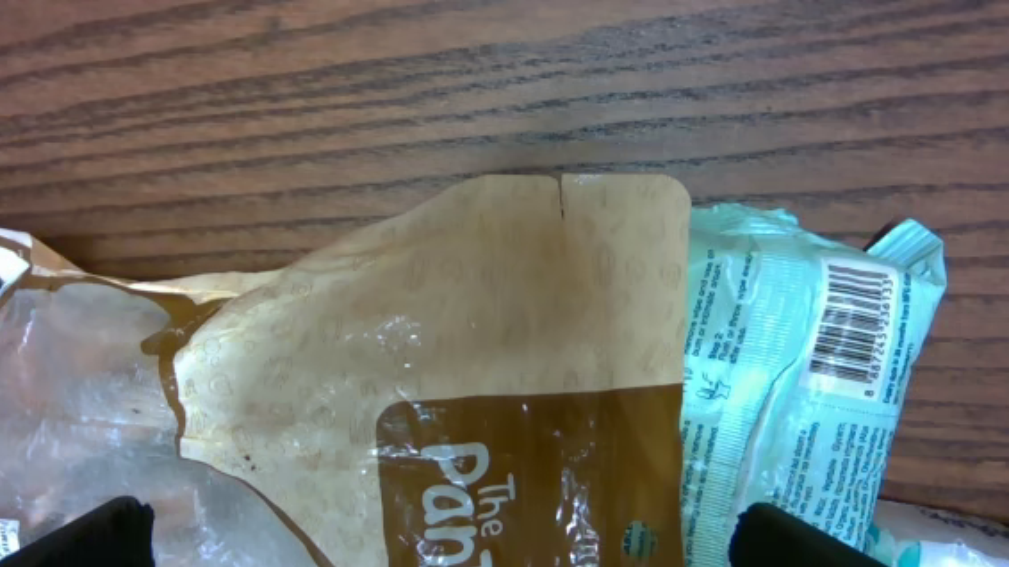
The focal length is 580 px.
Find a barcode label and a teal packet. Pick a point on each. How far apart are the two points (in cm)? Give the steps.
Barcode label: at (849, 350), depth: about 12.0 cm
Teal packet: at (810, 309), depth: about 12.1 cm
Offset in the image plane: about 1.2 cm
Depth offset = 12.1 - 12.0 = 0.1 cm
Straight-line distance = sqrt(offset in the image plane^2 + depth offset^2) = sqrt(1.2^2 + 0.1^2) = 1.2 cm
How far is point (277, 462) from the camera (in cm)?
12.2
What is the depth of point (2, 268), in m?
0.153
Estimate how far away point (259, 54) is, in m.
0.155
